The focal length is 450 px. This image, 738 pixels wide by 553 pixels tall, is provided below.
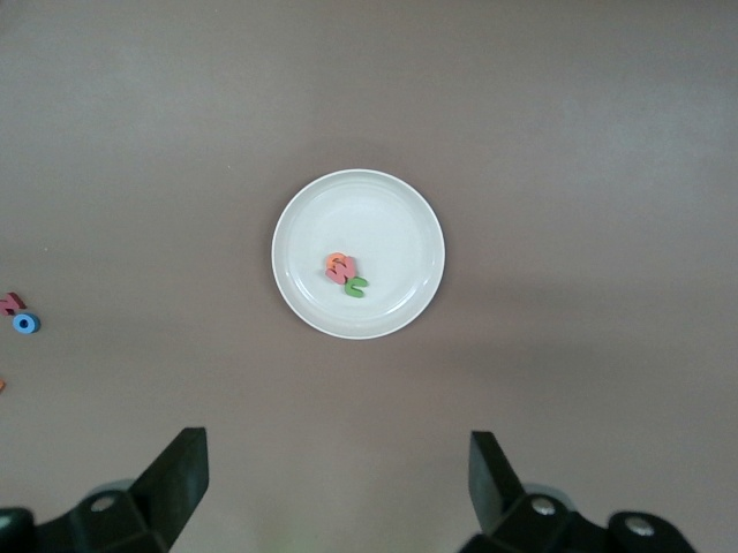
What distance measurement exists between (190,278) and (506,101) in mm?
421

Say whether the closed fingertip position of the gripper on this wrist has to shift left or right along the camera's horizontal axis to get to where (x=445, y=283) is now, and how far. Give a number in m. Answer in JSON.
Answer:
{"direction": "right", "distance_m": 0.101}

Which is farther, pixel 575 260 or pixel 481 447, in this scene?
pixel 575 260

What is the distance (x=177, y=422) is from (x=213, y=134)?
0.37 meters

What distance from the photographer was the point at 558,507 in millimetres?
103

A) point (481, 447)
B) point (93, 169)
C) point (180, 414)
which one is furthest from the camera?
point (180, 414)

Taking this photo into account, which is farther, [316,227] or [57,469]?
[57,469]

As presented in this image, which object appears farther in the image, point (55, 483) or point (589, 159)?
point (55, 483)

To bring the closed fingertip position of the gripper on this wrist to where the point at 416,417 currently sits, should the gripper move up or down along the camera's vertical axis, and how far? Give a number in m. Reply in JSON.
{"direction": "down", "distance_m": 0.124}

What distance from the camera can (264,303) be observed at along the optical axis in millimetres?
546

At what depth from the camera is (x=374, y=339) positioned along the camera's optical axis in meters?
0.56

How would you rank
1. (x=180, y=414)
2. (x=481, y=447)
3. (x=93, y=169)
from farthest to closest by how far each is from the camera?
(x=180, y=414) → (x=93, y=169) → (x=481, y=447)

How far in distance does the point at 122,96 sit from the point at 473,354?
0.51 meters

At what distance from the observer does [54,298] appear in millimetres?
536

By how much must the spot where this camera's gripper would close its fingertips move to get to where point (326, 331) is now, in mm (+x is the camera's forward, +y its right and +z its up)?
(369, -43, -3)

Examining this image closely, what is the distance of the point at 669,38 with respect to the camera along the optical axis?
0.49 m

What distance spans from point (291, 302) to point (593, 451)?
1.492ft

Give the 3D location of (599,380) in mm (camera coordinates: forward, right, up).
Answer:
(581, 298, -134)

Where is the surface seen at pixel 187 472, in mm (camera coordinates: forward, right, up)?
(133, -56, -59)

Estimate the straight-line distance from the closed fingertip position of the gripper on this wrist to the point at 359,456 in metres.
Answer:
0.47

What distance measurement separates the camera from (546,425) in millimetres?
593

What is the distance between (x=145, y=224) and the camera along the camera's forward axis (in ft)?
1.70

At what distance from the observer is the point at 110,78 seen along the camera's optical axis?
1.582 feet

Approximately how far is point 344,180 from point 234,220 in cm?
13.8

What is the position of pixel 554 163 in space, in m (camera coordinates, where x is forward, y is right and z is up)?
(0.518, 0.212, 0.135)

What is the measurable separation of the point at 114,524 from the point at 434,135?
48.0 centimetres

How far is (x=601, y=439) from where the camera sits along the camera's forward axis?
60.0 centimetres
